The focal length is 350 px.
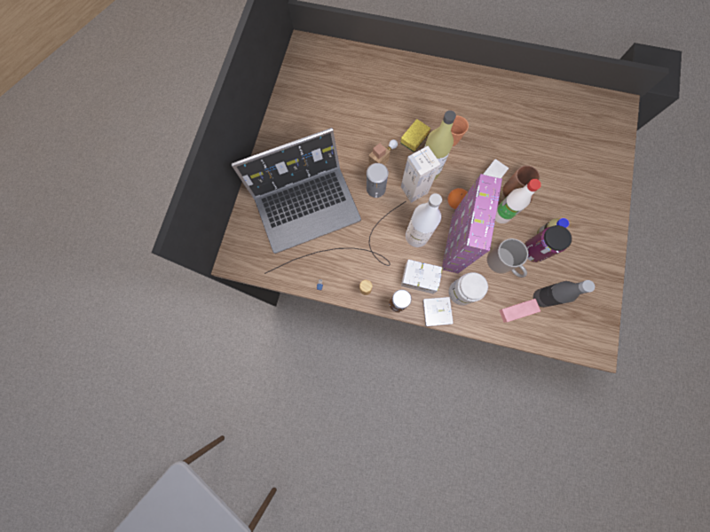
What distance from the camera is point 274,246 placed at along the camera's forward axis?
1151 mm

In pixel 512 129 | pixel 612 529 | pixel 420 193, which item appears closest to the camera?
pixel 420 193

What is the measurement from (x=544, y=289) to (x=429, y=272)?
1.128ft

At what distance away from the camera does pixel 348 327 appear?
1997 mm

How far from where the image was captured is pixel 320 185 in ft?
3.912

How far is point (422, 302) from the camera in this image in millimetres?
1107

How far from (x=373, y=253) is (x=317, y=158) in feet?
1.146

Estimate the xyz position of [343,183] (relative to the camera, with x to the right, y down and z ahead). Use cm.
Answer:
(-3.7, -28.0, 119.4)

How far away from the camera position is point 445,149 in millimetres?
1014

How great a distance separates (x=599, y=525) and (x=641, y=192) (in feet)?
6.060

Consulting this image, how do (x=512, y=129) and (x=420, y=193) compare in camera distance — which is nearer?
(x=420, y=193)

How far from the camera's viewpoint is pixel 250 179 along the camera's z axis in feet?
3.581

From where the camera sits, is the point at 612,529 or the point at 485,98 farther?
the point at 612,529

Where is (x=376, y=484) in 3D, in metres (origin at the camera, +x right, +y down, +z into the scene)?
(0.112, 1.126, 1.821)

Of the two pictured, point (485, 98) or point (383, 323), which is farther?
point (383, 323)

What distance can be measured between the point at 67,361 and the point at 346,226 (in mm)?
1908

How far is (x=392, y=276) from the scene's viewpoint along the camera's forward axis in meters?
1.134

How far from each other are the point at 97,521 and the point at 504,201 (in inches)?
95.96

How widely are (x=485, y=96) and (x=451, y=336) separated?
48.38 inches

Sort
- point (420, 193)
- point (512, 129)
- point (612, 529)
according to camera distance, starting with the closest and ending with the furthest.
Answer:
point (420, 193) < point (512, 129) < point (612, 529)

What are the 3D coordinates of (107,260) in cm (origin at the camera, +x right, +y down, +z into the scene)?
(-147.4, -3.4, 211.0)

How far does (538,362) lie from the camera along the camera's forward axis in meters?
1.937

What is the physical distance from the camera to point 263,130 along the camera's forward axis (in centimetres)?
125.6
